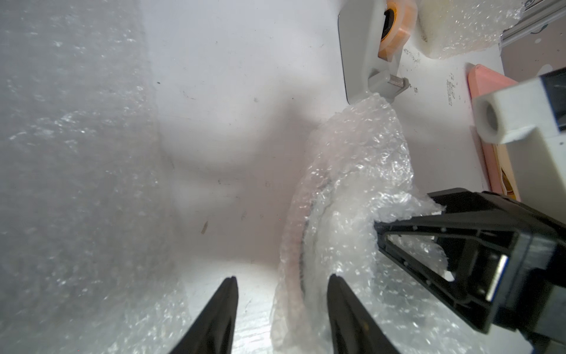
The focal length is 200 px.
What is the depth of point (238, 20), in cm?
17.4
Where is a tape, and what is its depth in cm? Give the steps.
Location: (404, 20)
Opposite edges: (384, 27), (411, 32)
Size in the image = sqrt((411 - 384)^2 + (32 - 27)^2) = 27 px
Actual size: about 2.6 cm
Distance = focal length * actual size / size in the image = 200 * 2.6 / 27 = 19.3 cm
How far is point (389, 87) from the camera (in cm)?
19.7
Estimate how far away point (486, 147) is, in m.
0.35
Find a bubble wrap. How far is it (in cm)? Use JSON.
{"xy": [462, 26], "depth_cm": 25.4}
